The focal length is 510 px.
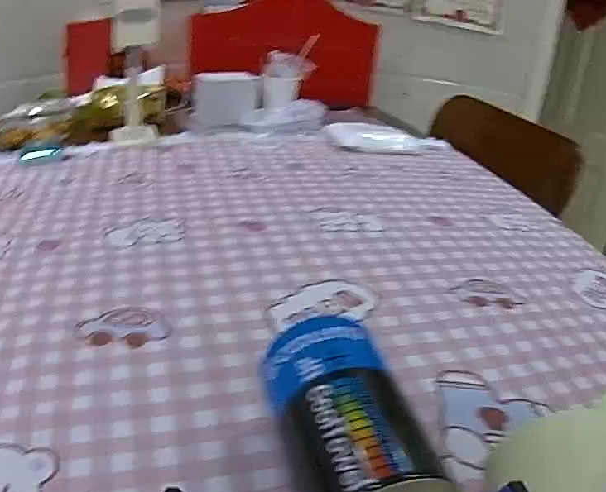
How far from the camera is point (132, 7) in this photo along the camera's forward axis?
27.28 inches

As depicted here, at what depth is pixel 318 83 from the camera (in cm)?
112.1

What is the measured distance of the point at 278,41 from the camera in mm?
1049

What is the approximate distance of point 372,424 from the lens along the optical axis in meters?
0.189

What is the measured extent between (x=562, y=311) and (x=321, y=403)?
1.008 ft

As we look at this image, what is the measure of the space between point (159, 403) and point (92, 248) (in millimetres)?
220

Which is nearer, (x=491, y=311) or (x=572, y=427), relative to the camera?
(x=572, y=427)

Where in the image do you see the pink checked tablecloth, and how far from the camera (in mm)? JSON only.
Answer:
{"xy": [188, 270], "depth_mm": 418}

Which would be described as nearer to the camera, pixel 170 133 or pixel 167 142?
pixel 167 142

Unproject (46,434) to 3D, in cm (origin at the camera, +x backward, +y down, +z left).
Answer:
(-24.7, 9.7, 14.7)

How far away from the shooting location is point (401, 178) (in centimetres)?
69.1

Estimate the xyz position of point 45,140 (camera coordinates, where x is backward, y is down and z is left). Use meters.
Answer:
(-0.742, -0.188, 0.410)

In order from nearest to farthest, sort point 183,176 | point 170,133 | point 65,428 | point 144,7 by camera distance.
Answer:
1. point 65,428
2. point 183,176
3. point 144,7
4. point 170,133

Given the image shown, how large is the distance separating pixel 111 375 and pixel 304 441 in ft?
0.508

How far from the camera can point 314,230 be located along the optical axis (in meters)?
0.507

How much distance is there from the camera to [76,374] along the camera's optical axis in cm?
29.4

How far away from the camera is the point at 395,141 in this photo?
80.9cm

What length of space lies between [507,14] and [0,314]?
59.42 inches
